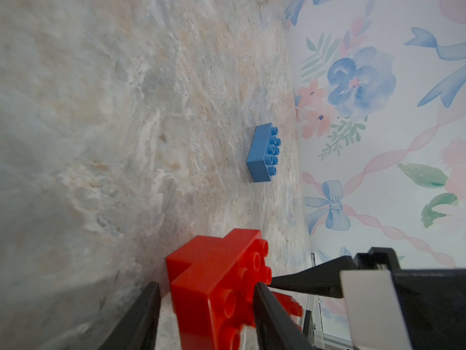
In the wrist camera image, pointing straight at the blue brick requires the gripper to move up.
In the gripper's forward direction, the gap from the tips to the blue brick measures 13 centimeters.
Measured sideways from the fingers, the position of the blue brick is 6 centimeters to the right.
